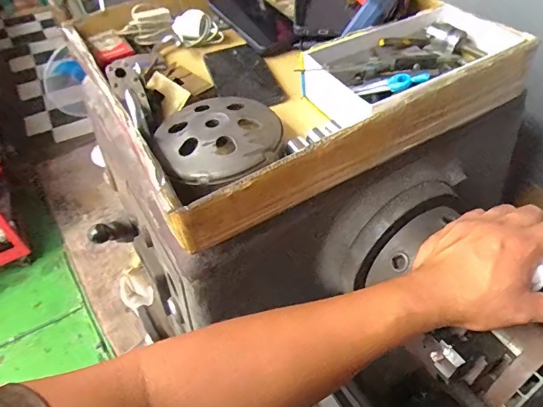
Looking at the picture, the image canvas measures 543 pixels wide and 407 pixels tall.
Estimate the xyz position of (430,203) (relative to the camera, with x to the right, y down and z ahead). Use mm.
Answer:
(173, 0, 446)

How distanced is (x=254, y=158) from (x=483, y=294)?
22.9cm

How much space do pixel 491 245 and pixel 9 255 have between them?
2025mm

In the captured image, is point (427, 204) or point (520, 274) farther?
point (427, 204)

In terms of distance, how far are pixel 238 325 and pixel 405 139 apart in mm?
244

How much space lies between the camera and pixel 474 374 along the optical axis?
0.352m

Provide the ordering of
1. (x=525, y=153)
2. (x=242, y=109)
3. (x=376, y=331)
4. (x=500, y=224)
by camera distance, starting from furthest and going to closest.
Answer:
1. (x=525, y=153)
2. (x=242, y=109)
3. (x=500, y=224)
4. (x=376, y=331)

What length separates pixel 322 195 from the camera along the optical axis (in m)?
0.408

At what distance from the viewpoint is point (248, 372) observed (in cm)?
29.3

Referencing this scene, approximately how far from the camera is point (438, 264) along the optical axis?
1.170 ft

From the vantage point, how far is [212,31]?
624 mm

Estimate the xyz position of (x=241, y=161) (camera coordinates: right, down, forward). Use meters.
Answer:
(-0.027, -0.039, 0.391)

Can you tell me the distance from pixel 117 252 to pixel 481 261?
68.93 inches

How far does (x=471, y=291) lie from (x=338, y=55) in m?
0.305

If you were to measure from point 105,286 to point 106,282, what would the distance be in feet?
0.047

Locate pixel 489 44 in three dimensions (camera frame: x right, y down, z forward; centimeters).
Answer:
(27.2, -19.8, 50.6)

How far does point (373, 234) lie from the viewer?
43.8 cm

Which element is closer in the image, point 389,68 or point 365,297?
point 365,297

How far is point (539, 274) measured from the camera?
1.119ft

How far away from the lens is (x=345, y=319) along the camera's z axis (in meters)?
0.328

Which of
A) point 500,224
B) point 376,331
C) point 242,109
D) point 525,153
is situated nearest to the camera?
point 376,331

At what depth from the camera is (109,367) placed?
0.950 feet

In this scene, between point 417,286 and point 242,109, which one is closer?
point 417,286
